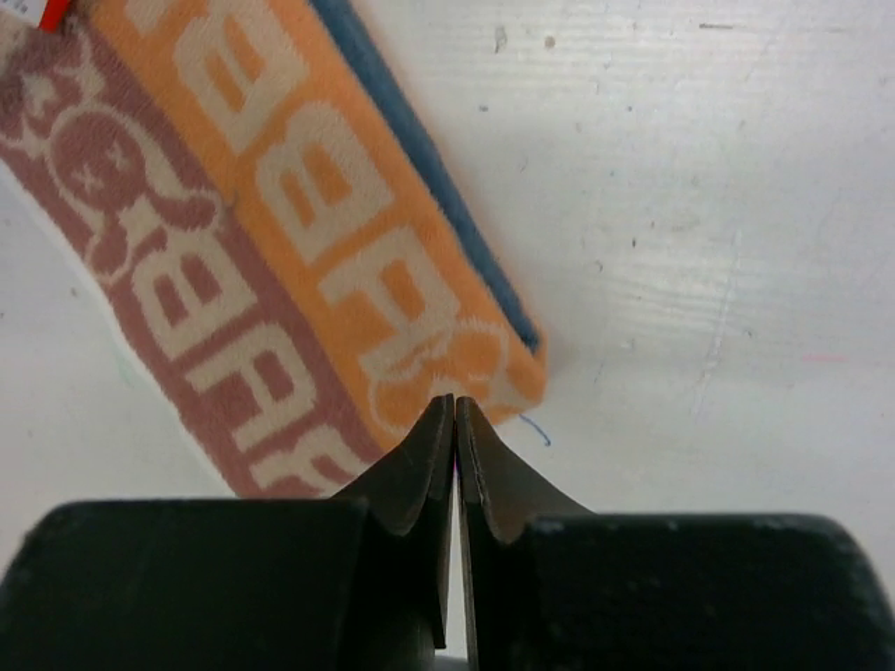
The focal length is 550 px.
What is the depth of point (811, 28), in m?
0.156
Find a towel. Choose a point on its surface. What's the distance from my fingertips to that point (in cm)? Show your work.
Where the fingertips would meet: pixel (453, 410), depth ≈ 14.9 cm
Towel: pixel (228, 154), depth ≈ 16.6 cm
Forward = object depth - fingertip depth = 16.6 - 14.9 = 1.7 cm
Right of the fingertips ≈ -6.9 cm
Down from the fingertips ≈ -7.6 cm
Distance = √(forward² + right² + down²) = √(1.7² + (-6.9)² + (-7.6)²) = 10.4 cm
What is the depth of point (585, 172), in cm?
17.7
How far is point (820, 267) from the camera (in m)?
0.180
